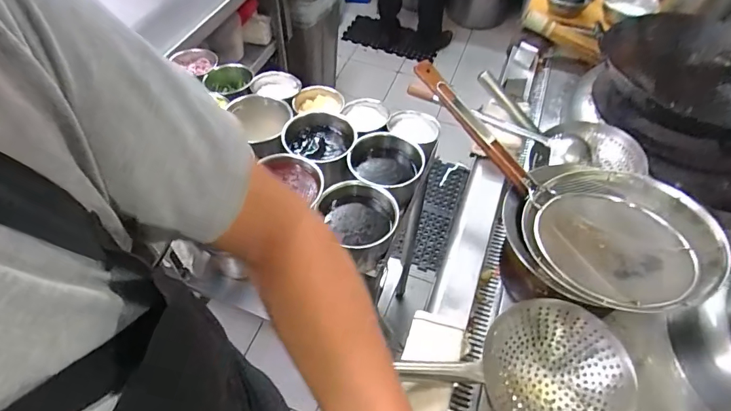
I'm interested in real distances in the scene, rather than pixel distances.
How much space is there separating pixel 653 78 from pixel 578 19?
0.43 metres

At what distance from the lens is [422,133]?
0.97 meters

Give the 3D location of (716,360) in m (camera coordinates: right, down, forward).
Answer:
(0.636, 0.281, 0.772)

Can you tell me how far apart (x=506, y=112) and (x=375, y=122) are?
300 mm

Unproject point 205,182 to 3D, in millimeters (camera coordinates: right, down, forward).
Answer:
(-101, -15, 268)

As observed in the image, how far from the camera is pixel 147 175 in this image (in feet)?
0.79

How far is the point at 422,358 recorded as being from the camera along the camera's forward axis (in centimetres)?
68.4

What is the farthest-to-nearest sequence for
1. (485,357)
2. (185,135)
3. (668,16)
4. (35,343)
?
(668,16), (485,357), (185,135), (35,343)

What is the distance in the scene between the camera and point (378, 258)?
0.81 m

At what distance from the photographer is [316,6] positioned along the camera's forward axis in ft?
4.86

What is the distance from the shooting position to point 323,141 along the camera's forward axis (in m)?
0.94

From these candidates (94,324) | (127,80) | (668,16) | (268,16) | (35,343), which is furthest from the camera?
(268,16)

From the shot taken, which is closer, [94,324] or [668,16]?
[94,324]

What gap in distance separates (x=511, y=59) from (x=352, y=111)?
18.81 inches

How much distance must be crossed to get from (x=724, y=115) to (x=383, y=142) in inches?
29.78

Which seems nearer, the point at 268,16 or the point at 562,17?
the point at 562,17

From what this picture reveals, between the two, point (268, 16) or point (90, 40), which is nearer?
point (90, 40)

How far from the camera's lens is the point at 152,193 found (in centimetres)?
24.8

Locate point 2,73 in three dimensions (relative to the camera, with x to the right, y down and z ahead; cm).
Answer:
(-14.2, -5.2, 16.6)

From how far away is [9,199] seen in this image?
0.533 ft

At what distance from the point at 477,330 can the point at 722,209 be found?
22.57 inches

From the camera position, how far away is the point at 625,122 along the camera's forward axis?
38.78 inches

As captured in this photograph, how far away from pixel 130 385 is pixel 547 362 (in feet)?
2.32
